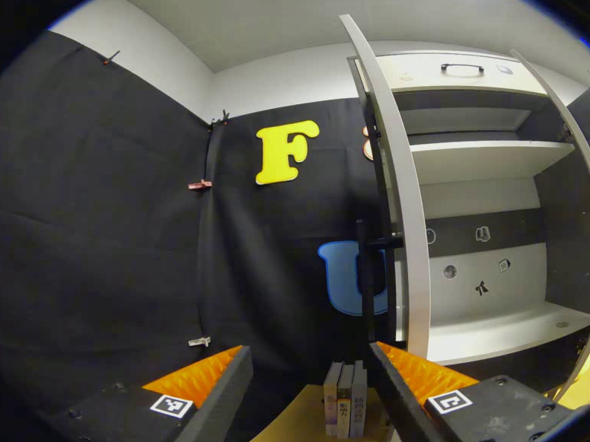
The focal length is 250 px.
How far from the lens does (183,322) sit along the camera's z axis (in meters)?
0.71

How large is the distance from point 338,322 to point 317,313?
9.4 centimetres

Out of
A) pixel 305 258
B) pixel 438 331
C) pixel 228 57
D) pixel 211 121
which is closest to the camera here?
pixel 438 331

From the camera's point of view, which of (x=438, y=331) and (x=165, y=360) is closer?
(x=438, y=331)

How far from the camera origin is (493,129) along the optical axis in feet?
1.66

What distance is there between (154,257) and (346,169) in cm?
77.3

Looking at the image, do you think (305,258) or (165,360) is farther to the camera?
(305,258)

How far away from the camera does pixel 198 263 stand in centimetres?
84.3

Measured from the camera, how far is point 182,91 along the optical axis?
120.9cm

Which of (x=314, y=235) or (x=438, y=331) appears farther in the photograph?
(x=314, y=235)

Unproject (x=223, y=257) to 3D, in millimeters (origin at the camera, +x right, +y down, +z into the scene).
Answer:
(-273, 155, 888)

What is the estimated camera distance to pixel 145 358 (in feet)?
1.69

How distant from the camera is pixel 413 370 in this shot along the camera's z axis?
0.293ft

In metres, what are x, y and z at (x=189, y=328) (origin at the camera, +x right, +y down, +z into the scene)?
(-0.377, 0.423, 0.726)

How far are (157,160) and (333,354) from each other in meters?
1.05

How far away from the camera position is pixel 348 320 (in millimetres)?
848

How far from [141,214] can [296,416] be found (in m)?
0.89

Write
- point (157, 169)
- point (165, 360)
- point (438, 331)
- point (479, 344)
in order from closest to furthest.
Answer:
point (479, 344) < point (438, 331) < point (165, 360) < point (157, 169)

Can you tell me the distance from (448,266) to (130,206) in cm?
92.8

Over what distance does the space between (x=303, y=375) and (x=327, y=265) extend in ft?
1.80

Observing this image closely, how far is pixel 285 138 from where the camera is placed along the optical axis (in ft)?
3.23

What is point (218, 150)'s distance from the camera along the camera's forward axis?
3.203 feet

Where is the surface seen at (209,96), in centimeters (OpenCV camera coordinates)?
(-61.3, -100.9, 145.7)
